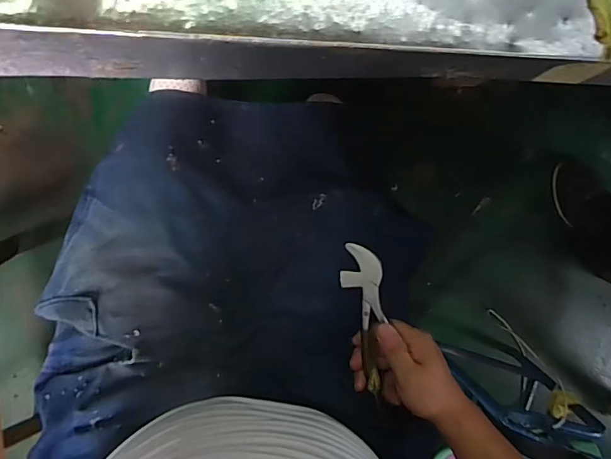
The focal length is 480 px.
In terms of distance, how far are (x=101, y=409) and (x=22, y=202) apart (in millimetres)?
719

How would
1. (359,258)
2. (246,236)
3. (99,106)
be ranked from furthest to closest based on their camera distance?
(99,106) → (246,236) → (359,258)

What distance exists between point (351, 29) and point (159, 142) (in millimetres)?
263

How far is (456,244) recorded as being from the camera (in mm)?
1092

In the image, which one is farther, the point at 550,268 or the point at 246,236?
the point at 550,268

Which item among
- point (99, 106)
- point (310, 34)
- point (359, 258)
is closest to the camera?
point (310, 34)

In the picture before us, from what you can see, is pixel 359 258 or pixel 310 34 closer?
pixel 310 34

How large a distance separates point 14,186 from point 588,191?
50.18 inches

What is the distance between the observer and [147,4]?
0.33 meters

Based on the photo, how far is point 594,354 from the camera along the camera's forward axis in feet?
3.93

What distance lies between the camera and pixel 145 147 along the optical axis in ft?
1.69

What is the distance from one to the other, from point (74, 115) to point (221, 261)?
0.67 m

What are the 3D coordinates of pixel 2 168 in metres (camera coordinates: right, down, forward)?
(-0.630, -0.128, 0.992)

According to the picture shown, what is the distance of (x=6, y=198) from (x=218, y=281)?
28.18 inches

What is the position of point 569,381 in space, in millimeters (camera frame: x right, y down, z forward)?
(659, 379, 1191)

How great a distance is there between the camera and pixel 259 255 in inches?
21.56

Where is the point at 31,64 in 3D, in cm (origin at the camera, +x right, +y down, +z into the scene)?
(-20.3, -12.2, 35.2)

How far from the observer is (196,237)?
52.4 cm

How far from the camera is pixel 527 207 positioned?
1.11 metres

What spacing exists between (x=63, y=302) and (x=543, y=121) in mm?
1004

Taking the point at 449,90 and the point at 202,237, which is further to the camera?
the point at 449,90

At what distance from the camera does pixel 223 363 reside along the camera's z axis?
0.52 m

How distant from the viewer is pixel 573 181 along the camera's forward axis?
3.610 ft
